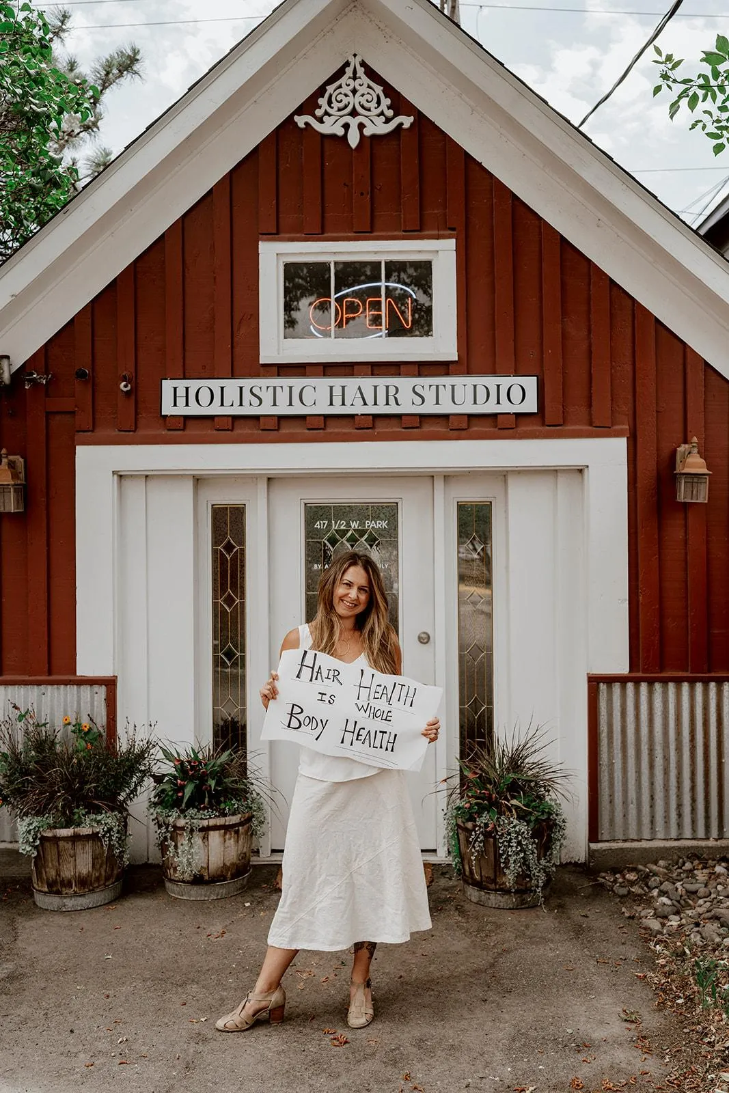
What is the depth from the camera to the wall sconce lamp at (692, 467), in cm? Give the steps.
Opposite edges: (693, 438), (693, 504)
Actual size across the line of sight ≈ 39.4 cm
Apparent size = 504 - 438 = 66 px
Focal length ≈ 890 px
Distance from the camera = focal length * actual size / apparent size = 890 * 39.4 / 66 = 531.3 cm
